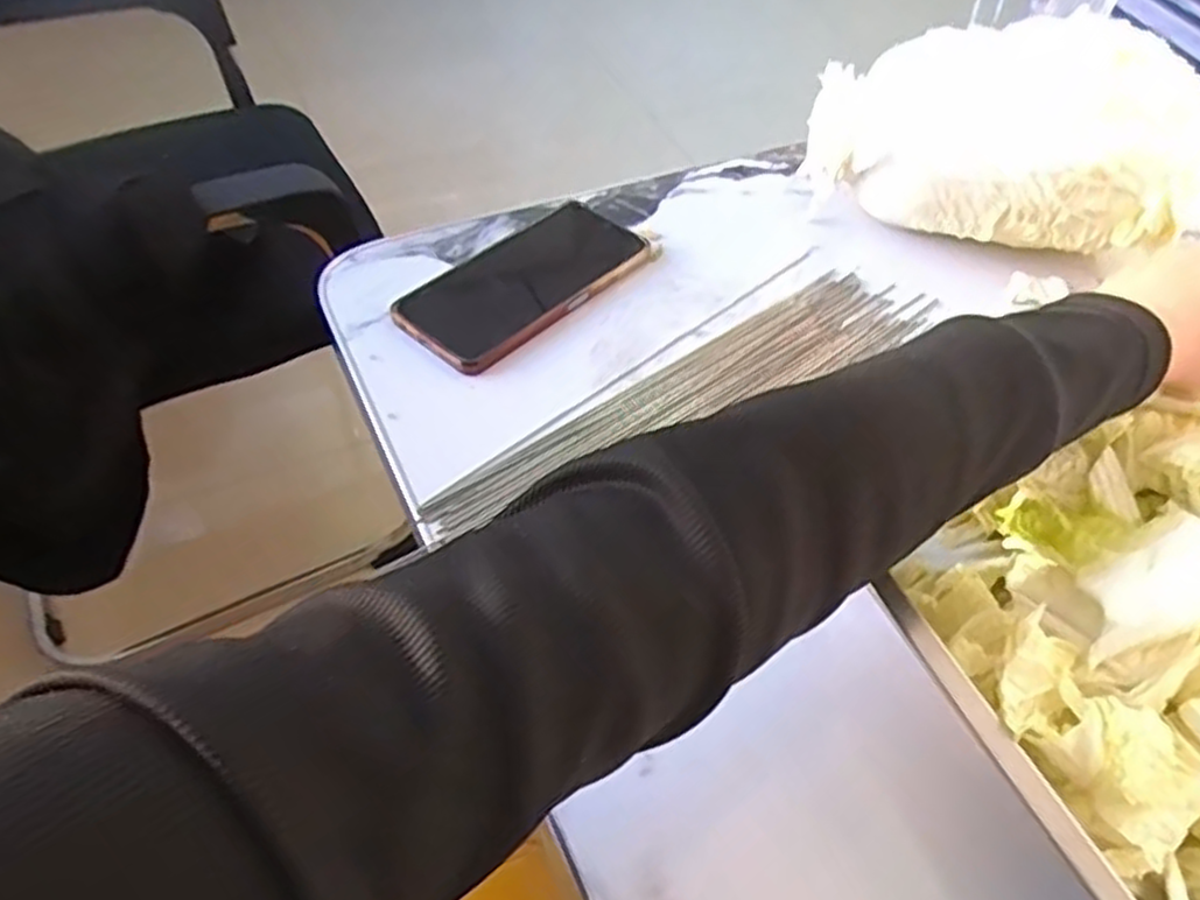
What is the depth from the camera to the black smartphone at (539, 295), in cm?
53.5
